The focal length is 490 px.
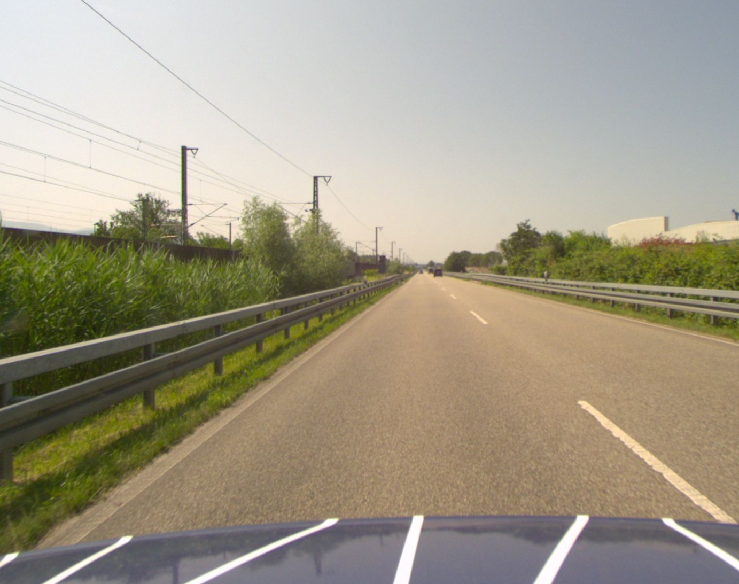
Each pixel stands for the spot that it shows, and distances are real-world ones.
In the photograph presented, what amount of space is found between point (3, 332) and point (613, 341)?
33.1ft

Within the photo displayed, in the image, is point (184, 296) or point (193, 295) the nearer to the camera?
point (184, 296)

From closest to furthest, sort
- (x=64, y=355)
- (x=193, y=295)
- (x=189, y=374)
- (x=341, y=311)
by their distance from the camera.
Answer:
(x=189, y=374), (x=64, y=355), (x=193, y=295), (x=341, y=311)

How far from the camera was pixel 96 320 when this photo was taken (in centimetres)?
776

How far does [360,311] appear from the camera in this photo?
61.8 ft

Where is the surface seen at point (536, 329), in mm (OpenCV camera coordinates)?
(4382, 961, 12189)

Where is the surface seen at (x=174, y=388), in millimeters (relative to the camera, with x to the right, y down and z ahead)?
(-2207, 1111, 6004)

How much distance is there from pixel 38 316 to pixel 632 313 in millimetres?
14875

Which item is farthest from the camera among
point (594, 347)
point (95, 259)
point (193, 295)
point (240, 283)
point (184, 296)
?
point (240, 283)

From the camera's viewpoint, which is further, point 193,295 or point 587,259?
point 587,259

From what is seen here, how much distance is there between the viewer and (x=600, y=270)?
2095 centimetres

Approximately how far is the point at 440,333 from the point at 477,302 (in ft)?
34.9

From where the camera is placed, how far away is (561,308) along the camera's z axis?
17.5 meters

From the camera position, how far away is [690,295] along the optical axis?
1140 centimetres

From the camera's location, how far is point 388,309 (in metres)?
20.4

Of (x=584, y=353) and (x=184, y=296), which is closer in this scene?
(x=584, y=353)

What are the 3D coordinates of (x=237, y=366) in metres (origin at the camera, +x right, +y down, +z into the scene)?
(-2.41, 1.40, 9.60)

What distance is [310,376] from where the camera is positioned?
26.3 ft

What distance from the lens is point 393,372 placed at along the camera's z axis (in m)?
8.04

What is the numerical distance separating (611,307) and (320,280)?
11.8 meters

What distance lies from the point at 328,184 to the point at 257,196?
24064mm

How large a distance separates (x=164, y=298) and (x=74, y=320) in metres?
1.60

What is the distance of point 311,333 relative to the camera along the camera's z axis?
1361cm
